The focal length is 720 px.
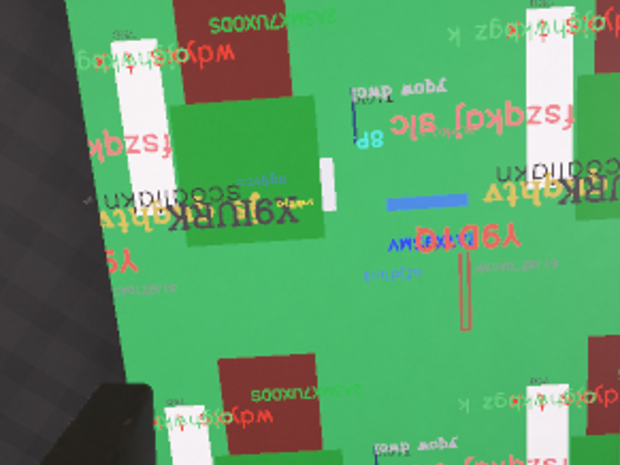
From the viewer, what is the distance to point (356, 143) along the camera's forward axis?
0.670 ft

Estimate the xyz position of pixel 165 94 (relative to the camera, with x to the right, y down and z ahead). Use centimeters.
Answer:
(-4.1, -3.9, 20.1)

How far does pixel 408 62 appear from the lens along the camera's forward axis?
0.197 metres

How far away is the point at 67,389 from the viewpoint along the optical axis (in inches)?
9.66

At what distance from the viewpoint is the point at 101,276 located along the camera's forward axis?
0.761 feet

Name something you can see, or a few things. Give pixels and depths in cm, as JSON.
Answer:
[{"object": "book", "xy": [369, 199], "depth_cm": 20.9}]

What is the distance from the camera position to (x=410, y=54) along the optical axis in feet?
0.642

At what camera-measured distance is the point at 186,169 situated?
20.8 cm

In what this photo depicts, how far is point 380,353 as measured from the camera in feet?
0.739

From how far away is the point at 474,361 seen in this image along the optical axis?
0.225m
